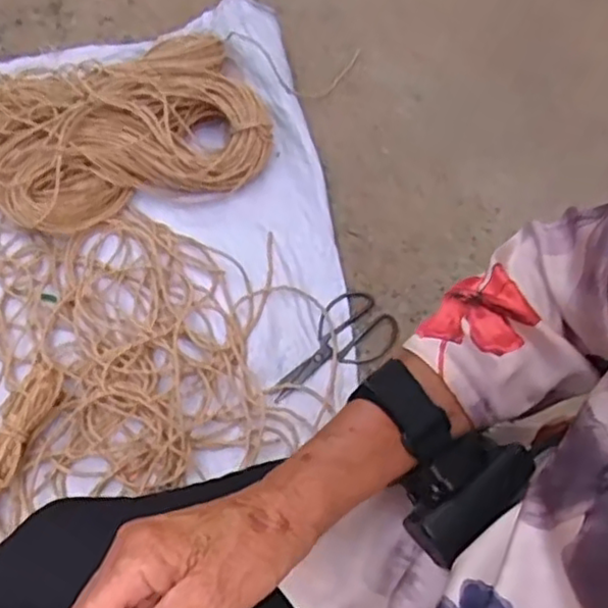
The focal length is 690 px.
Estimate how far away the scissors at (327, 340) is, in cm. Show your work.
Opposite edges: (271, 389), (397, 337)
Real span parallel to the image plane ~ 18.9 cm
Apparent span = sqrt((397 - 271)**2 + (389 - 337)**2) = 136 px
Distance = focal length * real span / apparent span = 690 * 18.9 / 136 = 95.9 cm
